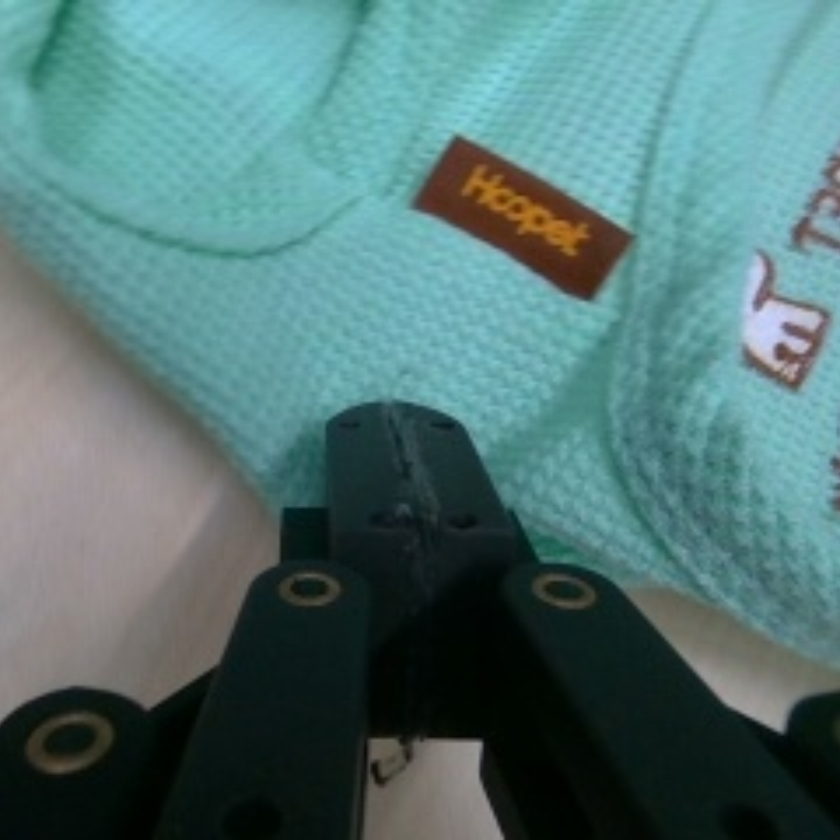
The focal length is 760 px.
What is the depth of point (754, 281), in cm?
10.4
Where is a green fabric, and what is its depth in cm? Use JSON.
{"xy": [194, 145], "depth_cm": 10.8}
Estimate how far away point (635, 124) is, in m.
0.11
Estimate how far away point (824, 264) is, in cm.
10.9
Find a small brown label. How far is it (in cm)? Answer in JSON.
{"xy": [505, 204], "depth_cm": 10.5}
